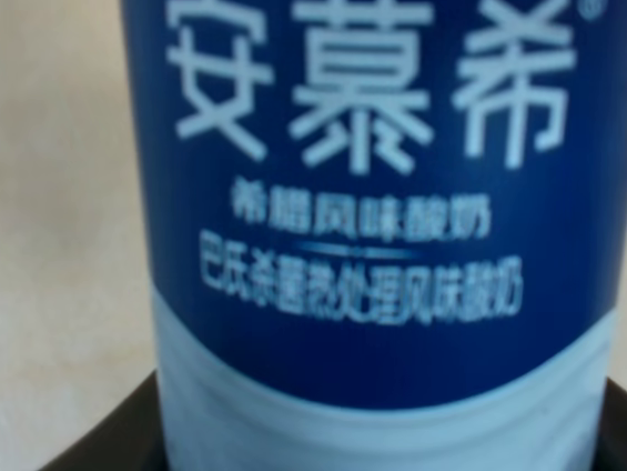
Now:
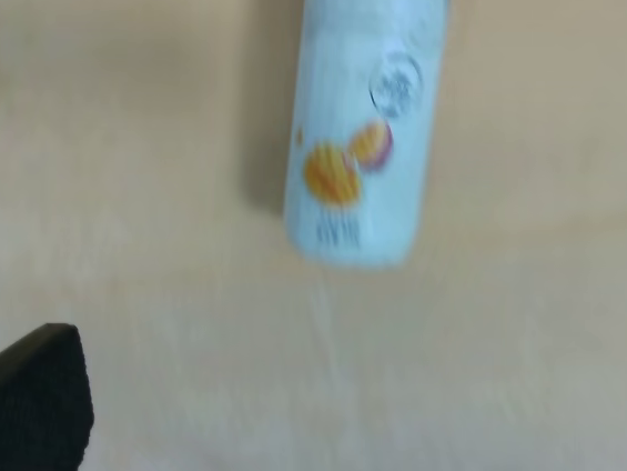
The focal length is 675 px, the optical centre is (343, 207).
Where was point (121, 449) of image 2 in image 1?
out of view
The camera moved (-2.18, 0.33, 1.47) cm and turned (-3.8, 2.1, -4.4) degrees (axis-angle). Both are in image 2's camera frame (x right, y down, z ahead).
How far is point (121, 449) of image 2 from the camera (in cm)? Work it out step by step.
In image 1: out of view, so can't triangulate
Depth ≈ 30.9 cm
